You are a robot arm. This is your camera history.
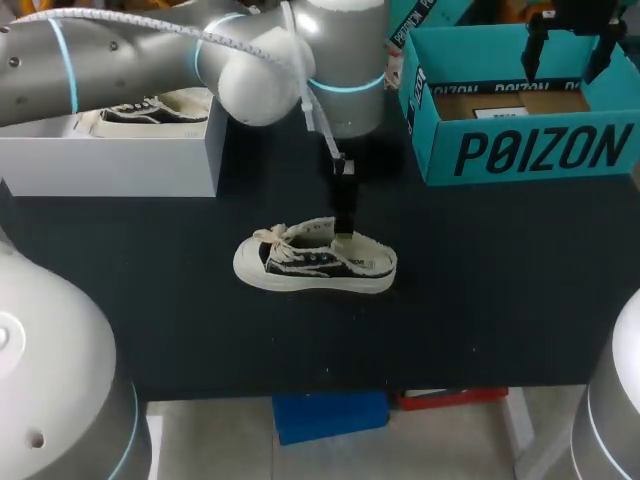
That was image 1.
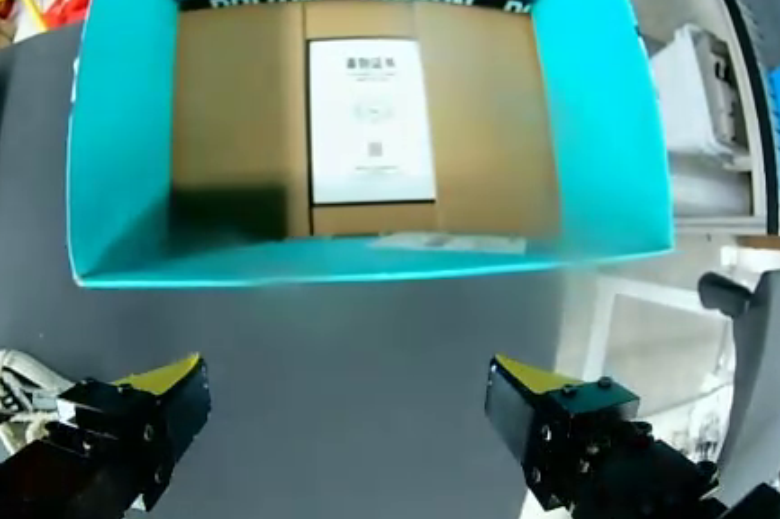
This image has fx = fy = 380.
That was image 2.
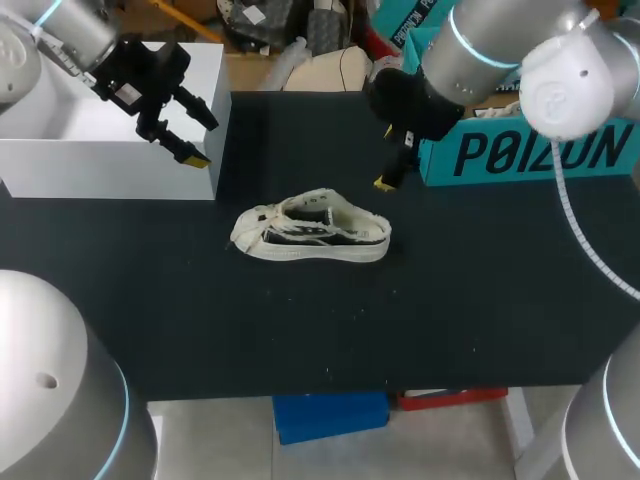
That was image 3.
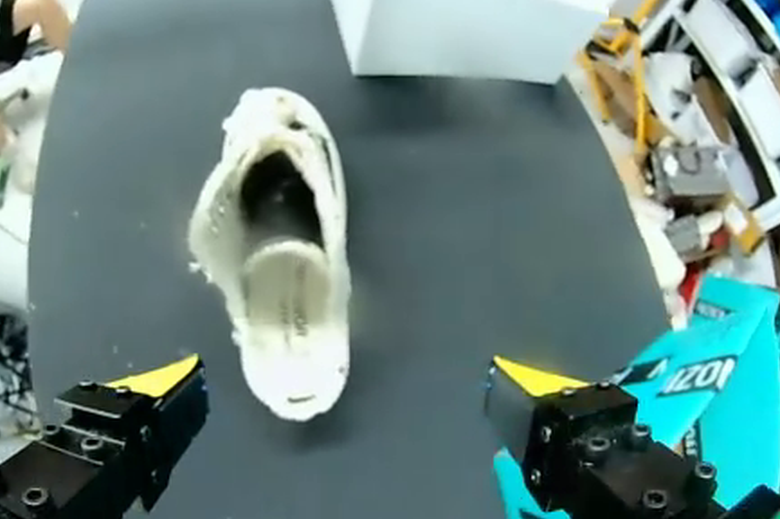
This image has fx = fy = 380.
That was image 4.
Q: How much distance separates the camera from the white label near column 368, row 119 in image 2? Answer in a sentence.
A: The white label near column 368, row 119 in image 2 appears at a camera distance of 347 mm.
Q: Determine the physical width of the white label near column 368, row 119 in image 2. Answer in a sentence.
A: The white label near column 368, row 119 in image 2 is approximately 110 mm in width.
